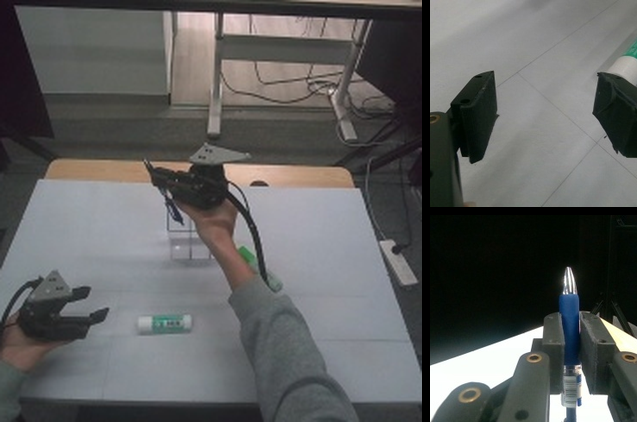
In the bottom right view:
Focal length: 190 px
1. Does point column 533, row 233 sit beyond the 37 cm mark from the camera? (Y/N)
Y
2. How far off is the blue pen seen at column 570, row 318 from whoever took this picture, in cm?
9.4
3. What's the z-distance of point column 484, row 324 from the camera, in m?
0.962
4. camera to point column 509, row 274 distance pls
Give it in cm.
92.2
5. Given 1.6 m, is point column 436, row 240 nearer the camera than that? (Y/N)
Y
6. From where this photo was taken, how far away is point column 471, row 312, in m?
0.909
